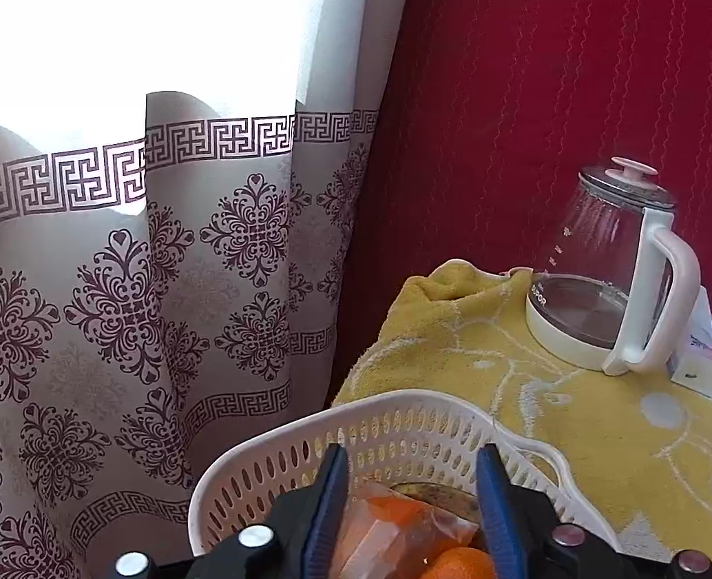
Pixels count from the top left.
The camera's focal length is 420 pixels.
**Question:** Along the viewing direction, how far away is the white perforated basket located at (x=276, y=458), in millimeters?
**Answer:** 191

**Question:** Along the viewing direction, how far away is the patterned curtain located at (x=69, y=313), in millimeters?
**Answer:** 323

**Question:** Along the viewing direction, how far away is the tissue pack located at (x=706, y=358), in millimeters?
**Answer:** 332

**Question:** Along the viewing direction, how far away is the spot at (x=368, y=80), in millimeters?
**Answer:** 761

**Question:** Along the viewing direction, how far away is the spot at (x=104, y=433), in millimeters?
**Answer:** 386

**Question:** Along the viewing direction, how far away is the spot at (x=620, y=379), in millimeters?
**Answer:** 363

